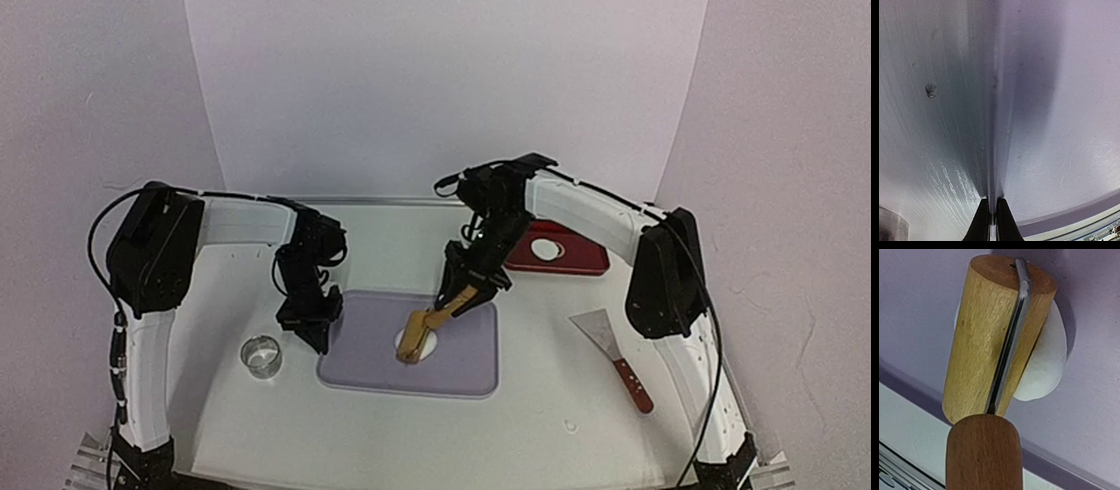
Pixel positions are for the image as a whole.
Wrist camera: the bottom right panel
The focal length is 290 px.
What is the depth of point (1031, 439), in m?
0.198
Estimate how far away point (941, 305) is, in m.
0.164
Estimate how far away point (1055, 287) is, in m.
0.112
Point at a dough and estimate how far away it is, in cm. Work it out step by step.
Pixel: (1044, 361)
Edges: (1034, 349), (1064, 362)
Apparent span = √((1064 − 1034)² + (362 − 349)²) = 33 px
Real span ≈ 1.5 cm
Depth = focal length × real span / apparent span = 290 × 1.5 / 33 = 13.2 cm
